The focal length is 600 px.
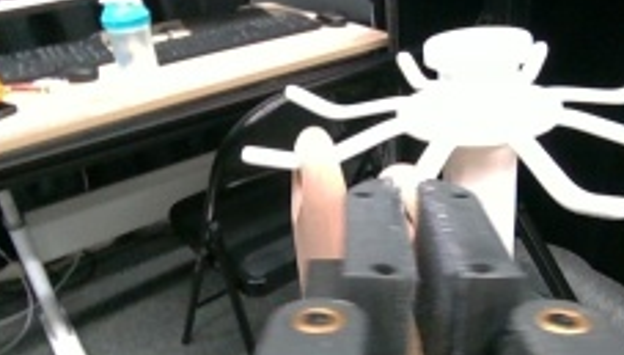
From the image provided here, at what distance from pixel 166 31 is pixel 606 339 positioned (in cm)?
165.0

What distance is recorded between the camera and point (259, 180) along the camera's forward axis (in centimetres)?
151.5

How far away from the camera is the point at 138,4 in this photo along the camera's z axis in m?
1.212

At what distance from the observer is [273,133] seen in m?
1.088

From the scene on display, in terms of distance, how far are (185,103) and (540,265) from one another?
3.009 ft

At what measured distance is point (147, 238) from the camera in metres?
2.202

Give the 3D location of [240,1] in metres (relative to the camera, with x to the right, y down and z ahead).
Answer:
(-0.200, -0.503, 1.800)

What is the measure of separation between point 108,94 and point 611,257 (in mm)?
1213

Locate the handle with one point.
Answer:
(320,213)

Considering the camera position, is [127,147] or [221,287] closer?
[127,147]

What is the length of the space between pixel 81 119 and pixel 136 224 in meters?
0.676

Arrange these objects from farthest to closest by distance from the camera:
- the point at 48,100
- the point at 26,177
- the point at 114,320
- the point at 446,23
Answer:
the point at 114,320 > the point at 446,23 > the point at 48,100 > the point at 26,177

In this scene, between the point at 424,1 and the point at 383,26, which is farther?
the point at 383,26

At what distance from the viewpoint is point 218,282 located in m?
1.850

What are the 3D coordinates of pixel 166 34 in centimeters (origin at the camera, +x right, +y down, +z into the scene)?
(-36.6, -36.1, 160.2)

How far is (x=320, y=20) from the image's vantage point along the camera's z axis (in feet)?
5.223

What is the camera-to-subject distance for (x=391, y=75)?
1271 millimetres

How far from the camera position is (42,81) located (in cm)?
132.7
